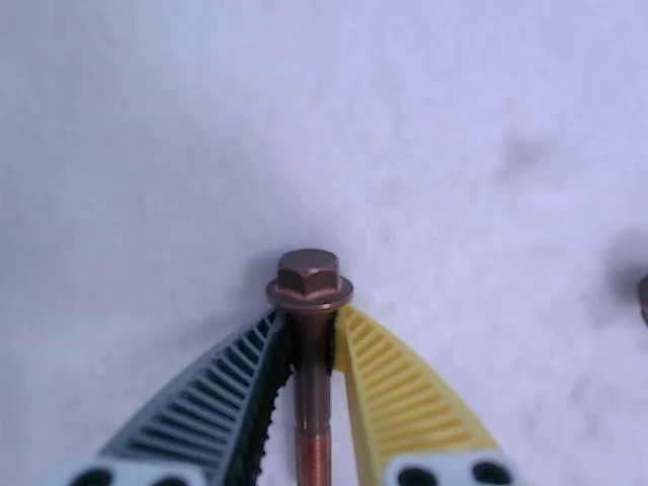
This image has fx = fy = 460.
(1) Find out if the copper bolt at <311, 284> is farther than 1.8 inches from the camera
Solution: Yep
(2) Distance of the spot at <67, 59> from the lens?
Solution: The depth is 4.2 inches.
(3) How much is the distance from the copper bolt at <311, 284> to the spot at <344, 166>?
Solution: Approximately 1.2 inches.
